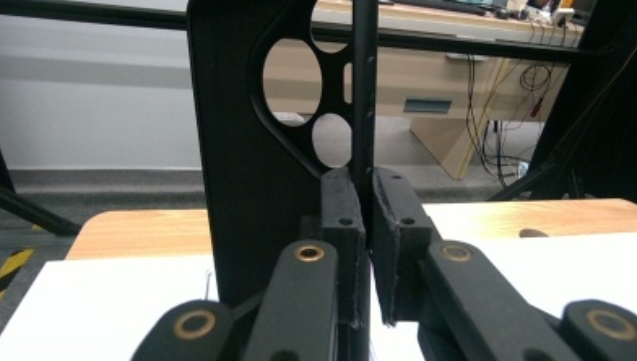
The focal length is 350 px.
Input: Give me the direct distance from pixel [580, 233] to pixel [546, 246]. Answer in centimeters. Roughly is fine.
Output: 11 cm
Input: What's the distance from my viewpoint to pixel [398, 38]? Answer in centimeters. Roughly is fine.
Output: 98 cm
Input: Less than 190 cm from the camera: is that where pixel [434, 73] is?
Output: Yes
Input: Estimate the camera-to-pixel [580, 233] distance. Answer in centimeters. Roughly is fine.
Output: 48 cm
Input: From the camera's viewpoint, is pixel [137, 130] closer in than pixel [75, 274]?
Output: No
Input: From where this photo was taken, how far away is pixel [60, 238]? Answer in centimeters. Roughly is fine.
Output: 120 cm
